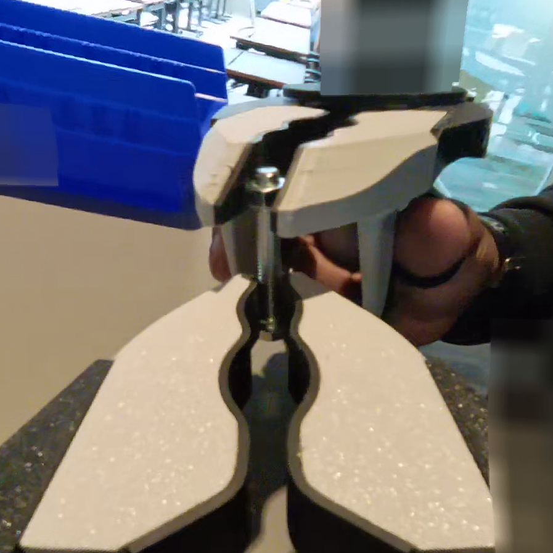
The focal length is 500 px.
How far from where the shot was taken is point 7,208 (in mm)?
367

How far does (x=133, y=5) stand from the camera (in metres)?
4.235

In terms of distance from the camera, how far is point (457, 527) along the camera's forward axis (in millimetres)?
64

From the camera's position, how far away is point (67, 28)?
0.532 metres

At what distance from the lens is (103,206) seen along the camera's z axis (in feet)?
1.309

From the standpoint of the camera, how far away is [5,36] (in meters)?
0.528

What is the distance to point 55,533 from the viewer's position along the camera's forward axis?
0.203 feet

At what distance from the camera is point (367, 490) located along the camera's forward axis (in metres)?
0.069
